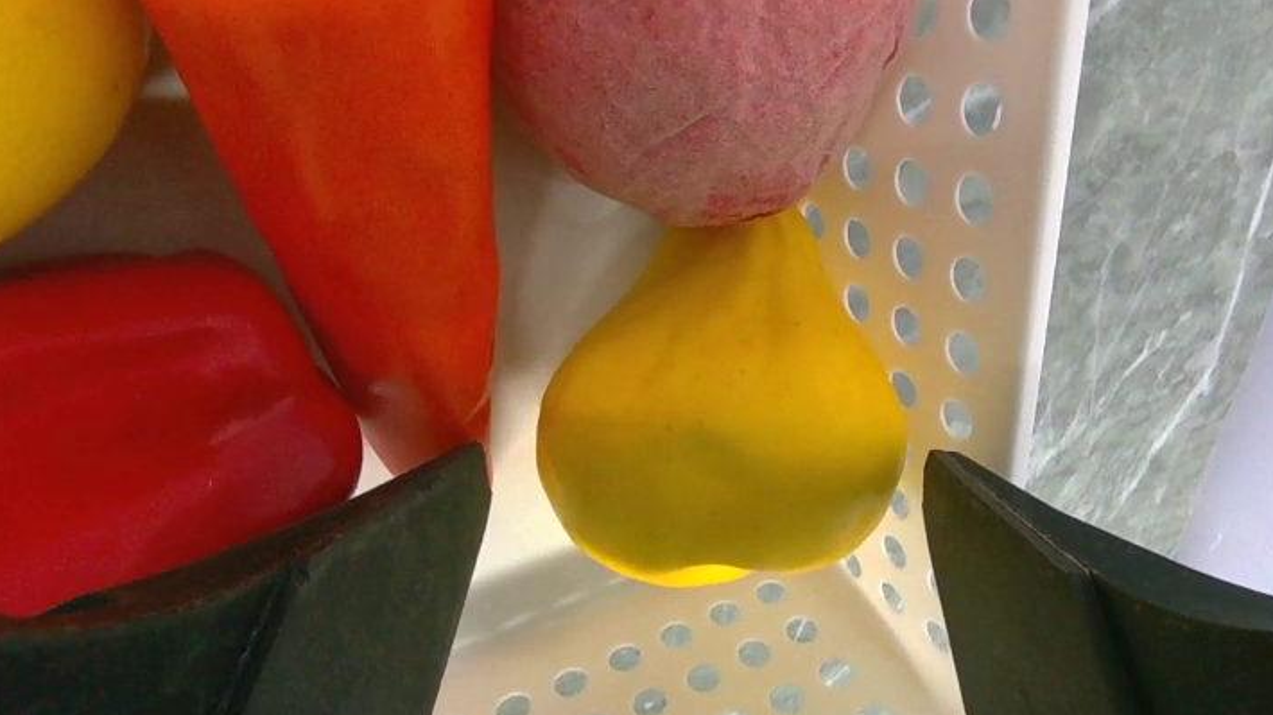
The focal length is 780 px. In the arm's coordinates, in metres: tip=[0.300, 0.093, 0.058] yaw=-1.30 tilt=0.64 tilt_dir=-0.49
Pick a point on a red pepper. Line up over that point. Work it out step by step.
Red pepper: at (321, 34)
Spot straight below the gripper: (704, 464)
Gap right in the image ≈ -0.051 m
Gap up in the image ≈ 0.077 m
Image right, in the arm's axes = (cos(yaw), sin(yaw)) = (cos(-1.30), sin(-1.30)) = (0.267, -0.964)
Image up, in the arm's axes = (-sin(yaw), cos(yaw)) = (0.964, 0.267)
Move = gap right * image right + gap up * image up = -0.051 * (0.267, -0.964) + 0.077 * (0.964, 0.267) = (0.061, 0.070) m
New position = tip + move = (0.300, 0.093) + (0.061, 0.070) = (0.361, 0.163) m
Distance to move = sqrt(0.061^2 + 0.070^2) = 0.093 m
Lined up already (within 0.02 m)? 0.093 >= 0.02, so no
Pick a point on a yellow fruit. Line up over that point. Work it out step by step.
Yellow fruit: at (723, 425)
Spot straight below the gripper: (704, 464)
Gap right in the image ≈ 0.000 m
Gap up in the image ≈ 0.012 m
Image right, in the arm's axes = (cos(yaw), sin(yaw)) = (cos(-1.30), sin(-1.30)) = (0.267, -0.964)
Image up, in the arm's axes = (-sin(yaw), cos(yaw)) = (0.964, 0.267)
Move = gap right * image right + gap up * image up = 0.000 * (0.267, -0.964) + 0.012 * (0.964, 0.267) = (0.012, 0.003) m
New position = tip + move = (0.300, 0.093) + (0.012, 0.003) = (0.312, 0.096) m
Distance to move = sqrt(0.012^2 + 0.003^2) = 0.012 m
Lined up already (within 0.02 m)? 0.012 < 0.02, so yes
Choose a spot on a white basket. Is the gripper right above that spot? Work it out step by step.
White basket: at (612, 671)
Spot straight below the gripper: (704, 464)
Gap right in the image ≈ -0.013 m
Gap up in the image ≈ -0.073 m
Image right, in the arm's axes = (cos(yaw), sin(yaw)) = (cos(-1.30), sin(-1.30)) = (0.267, -0.964)
Image up, in the arm's axes = (-sin(yaw), cos(yaw)) = (0.964, 0.267)
Move = gap right * image right + gap up * image up = -0.013 * (0.267, -0.964) + (-0.073) * (0.964, 0.267) = (-0.074, -0.007) m
New position = tip + move = (0.300, 0.093) + (-0.074, -0.007) = (0.226, 0.086) m
Distance to move = sqrt((-0.074)^2 + (-0.007)^2) = 0.074 m
Lined up (within 0.02 m)? 0.074 >= 0.02, so no
